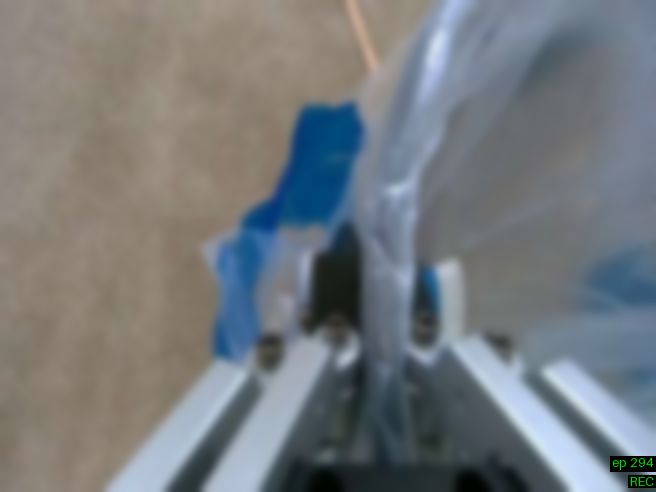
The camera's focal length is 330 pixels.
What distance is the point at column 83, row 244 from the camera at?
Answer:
0.388m.
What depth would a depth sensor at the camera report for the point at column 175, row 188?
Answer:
0.439m.
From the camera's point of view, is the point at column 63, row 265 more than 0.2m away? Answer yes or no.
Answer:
Yes.
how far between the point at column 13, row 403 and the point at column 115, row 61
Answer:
0.353m.
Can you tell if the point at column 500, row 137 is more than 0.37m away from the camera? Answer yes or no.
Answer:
No.
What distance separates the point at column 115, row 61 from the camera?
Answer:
0.477m.
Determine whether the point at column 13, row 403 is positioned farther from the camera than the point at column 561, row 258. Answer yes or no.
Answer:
Yes.
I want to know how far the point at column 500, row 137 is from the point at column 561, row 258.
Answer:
0.082m.
